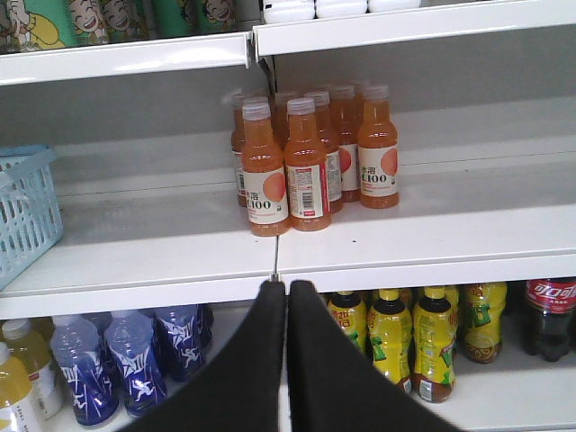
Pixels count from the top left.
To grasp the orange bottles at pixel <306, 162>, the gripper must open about 6 cm.
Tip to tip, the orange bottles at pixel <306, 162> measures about 20 cm.
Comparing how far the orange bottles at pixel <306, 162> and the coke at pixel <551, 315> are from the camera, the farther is the coke.
